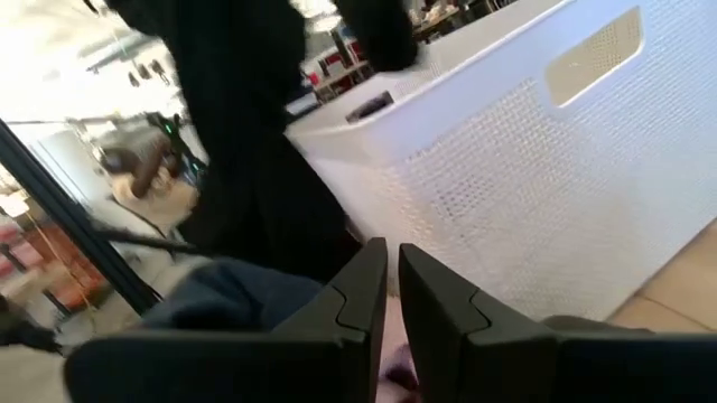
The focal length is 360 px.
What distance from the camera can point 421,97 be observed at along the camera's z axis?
182 mm

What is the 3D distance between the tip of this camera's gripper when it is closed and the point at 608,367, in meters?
0.076

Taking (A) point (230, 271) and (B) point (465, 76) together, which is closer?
(B) point (465, 76)

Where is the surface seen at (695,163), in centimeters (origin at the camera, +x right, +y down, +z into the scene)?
(24.5, -2.8, 26.2)

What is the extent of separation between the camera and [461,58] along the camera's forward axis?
525mm

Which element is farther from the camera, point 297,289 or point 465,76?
point 297,289

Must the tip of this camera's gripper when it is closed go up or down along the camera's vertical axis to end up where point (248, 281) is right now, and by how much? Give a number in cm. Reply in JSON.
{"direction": "down", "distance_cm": 4.0}

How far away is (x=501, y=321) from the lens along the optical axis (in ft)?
0.200

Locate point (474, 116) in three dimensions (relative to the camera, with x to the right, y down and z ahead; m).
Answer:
(0.062, -0.046, 0.194)

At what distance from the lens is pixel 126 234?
716 millimetres

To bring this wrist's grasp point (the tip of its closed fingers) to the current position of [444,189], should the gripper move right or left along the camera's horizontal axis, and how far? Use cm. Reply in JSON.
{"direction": "right", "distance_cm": 3.7}

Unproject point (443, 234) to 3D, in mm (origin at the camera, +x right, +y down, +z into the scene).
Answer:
(49, 19, 212)

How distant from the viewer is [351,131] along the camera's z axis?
196 millimetres

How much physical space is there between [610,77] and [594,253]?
11.5 cm

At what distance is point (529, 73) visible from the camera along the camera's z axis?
7.80 inches

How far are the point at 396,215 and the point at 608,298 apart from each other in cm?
17.4

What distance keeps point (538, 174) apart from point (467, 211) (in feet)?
0.167

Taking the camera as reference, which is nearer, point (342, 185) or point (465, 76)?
point (465, 76)

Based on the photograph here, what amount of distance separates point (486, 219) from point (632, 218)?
0.122 meters

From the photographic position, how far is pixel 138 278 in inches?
29.22

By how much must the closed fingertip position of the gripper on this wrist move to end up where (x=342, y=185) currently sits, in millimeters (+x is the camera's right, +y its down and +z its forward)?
(-23, -31, 167)

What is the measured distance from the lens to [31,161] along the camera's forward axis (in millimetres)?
651

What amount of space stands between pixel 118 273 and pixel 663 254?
847 millimetres

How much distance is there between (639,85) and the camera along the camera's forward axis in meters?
0.229

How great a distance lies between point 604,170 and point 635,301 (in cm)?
10.9
